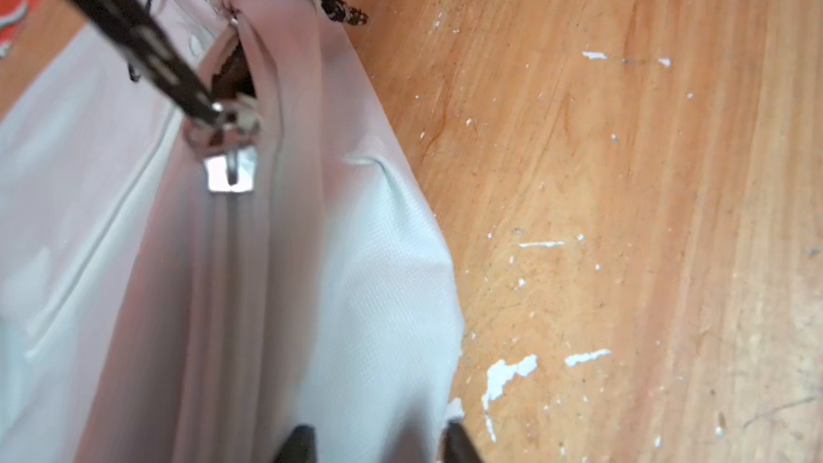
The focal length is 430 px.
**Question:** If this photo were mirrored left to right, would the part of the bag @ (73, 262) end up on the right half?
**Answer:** yes

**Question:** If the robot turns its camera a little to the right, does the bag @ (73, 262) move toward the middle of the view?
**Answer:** no

